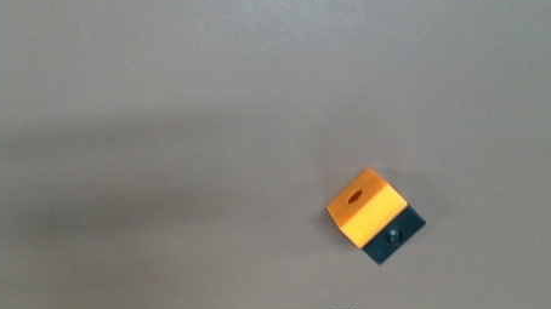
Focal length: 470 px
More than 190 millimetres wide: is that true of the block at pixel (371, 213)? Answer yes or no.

No.

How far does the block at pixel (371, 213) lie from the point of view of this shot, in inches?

19.9 inches.

